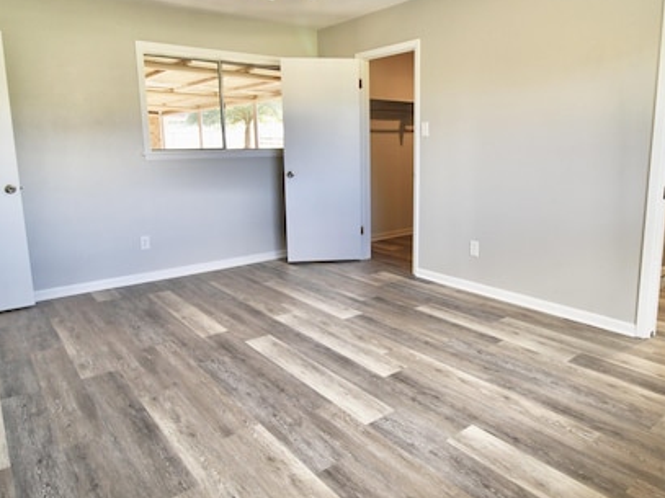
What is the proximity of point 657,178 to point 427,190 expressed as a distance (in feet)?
6.11

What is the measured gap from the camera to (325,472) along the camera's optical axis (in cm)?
184

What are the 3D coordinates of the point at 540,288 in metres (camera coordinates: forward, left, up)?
(3.39, -1.54, -0.29)

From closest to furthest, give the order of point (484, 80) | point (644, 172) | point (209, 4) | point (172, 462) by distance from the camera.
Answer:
point (172, 462) < point (644, 172) < point (484, 80) < point (209, 4)

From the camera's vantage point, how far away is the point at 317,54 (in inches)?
207

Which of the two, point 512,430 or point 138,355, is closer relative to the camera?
point 512,430

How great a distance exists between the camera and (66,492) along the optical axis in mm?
1816

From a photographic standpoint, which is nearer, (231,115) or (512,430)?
(512,430)

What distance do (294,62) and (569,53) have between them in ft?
8.69

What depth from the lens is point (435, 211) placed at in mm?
4139

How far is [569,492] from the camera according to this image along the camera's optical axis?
166 centimetres

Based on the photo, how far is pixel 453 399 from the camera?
7.53 ft

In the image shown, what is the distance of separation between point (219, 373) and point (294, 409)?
0.59m

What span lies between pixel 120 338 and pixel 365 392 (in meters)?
1.74

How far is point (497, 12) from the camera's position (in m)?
3.33

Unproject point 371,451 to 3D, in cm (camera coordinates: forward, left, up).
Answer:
(195, -17, -83)

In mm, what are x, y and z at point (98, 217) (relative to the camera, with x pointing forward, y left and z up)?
(4209, 2004, 274)

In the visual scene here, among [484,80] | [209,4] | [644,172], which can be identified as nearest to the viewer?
[644,172]

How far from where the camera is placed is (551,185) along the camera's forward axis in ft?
10.5

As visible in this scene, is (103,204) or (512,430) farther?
(103,204)

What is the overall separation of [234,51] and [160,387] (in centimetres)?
344

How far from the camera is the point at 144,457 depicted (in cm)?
199

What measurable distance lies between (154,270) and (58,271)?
77 cm
